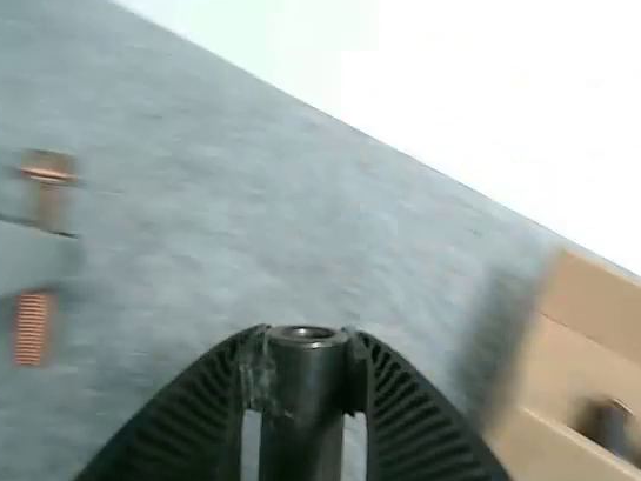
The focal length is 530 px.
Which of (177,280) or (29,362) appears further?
(177,280)

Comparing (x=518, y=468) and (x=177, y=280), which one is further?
(x=177, y=280)

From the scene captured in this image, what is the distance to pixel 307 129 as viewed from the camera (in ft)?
1.490

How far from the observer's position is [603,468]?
0.680 feet

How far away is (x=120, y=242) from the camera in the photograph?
291 mm

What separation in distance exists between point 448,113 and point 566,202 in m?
0.123

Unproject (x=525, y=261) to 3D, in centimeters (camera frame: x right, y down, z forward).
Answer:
(14.8, 1.5, 38.0)

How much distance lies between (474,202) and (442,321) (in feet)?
0.510

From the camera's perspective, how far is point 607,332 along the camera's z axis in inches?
13.15

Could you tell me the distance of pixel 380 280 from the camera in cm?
32.3

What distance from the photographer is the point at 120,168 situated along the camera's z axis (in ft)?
1.128

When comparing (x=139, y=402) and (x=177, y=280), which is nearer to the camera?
(x=139, y=402)

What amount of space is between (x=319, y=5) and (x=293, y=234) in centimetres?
24.7

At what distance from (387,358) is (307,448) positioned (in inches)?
1.00

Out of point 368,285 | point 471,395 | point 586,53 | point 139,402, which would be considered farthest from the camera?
point 586,53

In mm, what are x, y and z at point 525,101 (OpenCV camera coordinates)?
(163, -110, 418)

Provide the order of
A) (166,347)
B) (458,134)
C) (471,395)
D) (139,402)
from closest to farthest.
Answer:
(139,402) → (166,347) → (471,395) → (458,134)

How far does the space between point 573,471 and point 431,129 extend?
0.321m

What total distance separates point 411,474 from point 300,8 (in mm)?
473

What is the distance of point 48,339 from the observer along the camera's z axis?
235mm

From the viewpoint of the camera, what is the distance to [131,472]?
7.9 centimetres

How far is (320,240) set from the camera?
0.339 meters

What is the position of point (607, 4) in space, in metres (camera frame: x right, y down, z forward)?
(0.199, -0.164, 0.363)
